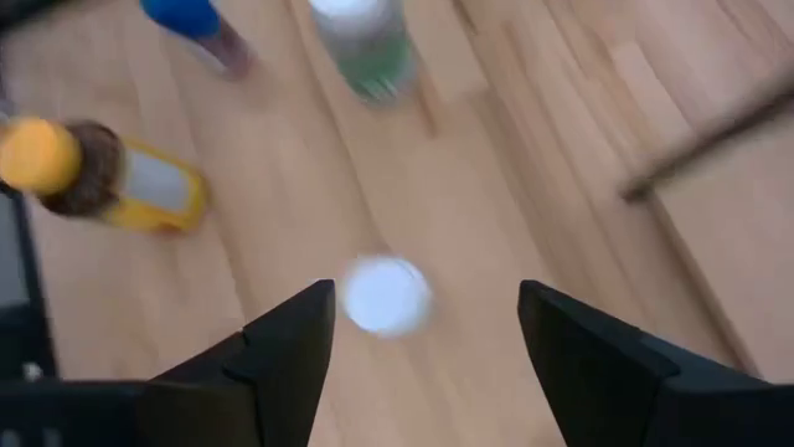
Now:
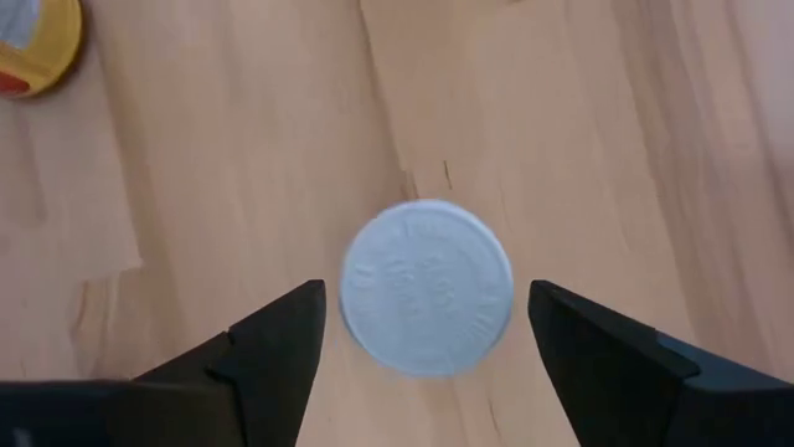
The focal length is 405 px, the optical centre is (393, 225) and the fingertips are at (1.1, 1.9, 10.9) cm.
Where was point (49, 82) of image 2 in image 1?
[188, 225]
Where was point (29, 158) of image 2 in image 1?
[178, 269]
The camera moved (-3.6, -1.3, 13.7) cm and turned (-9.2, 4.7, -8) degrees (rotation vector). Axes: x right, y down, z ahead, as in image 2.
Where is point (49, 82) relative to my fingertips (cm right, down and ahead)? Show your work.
Same point in image 1: (188, 225)
Lens distortion: small
Without the rotation = (188, 225) rotated by (9.2, -4.7, 8) degrees = (147, 125)
Parallax in x = 147 - 49 = 98 px
Pixels from centre = 147 - 393 = -246 px
Depth = (focal length · move right - pixels from centre · move ahead) / parallax = (405 · (-3.6) - (-246) · 13.7) / 98 = (-1458 - (-3370.2)) / 98 = 1912.2 / 98 = 19.5 cm
Right of the camera ≈ -16.8 cm
Down from the camera ≈ -7.0 cm
From the fingertips = (right, down, depth) - fingertips = (-16.8, -7.0, 19.5) - (1.1, 1.9, 10.9) = (-17.9, -8.9, 8.6) cm
Between the fingers? no
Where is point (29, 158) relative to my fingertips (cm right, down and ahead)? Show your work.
Same point in image 1: (178, 269)
Lens distortion: small
Without the rotation = (178, 269) rotated by (9.2, -4.7, 8) degrees = (133, 170)
Parallax in x = 133 - 29 = 104 px
Pixels from centre = 133 - 393 = -260 px
Depth = (focal length · move right - pixels from centre · move ahead) / parallax = (405 · (-3.6) - (-260) · 13.7) / 104 = (-1458 - (-3562)) / 104 = 2104 / 104 = 20.2 cm
Right of the camera ≈ -18.4 cm
Down from the camera ≈ -3.4 cm
From the fingertips = (right, down, depth) - fingertips = (-18.4, -3.4, 20.2) - (1.1, 1.9, 10.9) = (-19.5, -5.3, 9.3) cm
Between the fingers? no
